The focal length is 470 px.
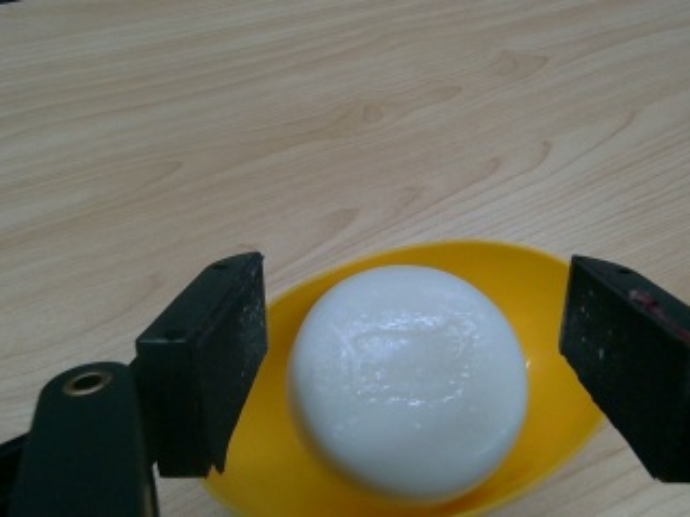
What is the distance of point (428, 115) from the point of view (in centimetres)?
26.1

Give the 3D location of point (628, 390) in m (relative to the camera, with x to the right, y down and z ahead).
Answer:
(0.049, 0.023, 0.078)

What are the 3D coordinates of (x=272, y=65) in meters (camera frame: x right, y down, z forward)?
(-0.043, -0.115, 0.281)

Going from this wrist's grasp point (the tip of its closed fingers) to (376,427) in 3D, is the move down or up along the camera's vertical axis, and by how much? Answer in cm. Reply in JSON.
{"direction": "down", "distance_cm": 3.3}

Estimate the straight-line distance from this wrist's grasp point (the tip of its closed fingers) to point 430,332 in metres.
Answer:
0.02

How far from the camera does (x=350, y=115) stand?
0.852 feet

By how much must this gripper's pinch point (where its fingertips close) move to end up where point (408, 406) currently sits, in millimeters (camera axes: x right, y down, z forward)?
(0, 29, 1)

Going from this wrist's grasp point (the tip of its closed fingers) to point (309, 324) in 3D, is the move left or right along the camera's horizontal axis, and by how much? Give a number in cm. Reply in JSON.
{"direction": "left", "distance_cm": 2.5}

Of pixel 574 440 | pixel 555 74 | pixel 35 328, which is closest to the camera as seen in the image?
pixel 574 440

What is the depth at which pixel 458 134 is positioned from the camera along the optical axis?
0.25 m

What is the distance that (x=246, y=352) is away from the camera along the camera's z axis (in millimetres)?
91

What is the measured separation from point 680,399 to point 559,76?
0.27m

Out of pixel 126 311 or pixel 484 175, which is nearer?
pixel 126 311

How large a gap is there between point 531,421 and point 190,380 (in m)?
0.10

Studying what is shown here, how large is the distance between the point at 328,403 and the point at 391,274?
0.135 feet

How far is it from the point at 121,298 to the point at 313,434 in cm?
12.4

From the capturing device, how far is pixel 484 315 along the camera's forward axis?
12.7 cm

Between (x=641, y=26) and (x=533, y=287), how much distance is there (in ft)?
0.90

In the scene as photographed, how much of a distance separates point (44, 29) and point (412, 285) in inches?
11.80

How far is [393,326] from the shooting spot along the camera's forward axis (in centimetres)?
12.6

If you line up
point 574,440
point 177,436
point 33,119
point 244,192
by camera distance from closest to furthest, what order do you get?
point 177,436 → point 574,440 → point 244,192 → point 33,119

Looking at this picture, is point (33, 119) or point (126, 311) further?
point (33, 119)

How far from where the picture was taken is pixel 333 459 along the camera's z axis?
0.11m

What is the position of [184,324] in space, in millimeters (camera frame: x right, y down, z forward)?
(-25, 10, 74)

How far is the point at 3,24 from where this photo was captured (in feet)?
0.97

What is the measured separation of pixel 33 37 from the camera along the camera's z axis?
11.44 inches

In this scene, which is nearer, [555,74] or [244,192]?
[244,192]
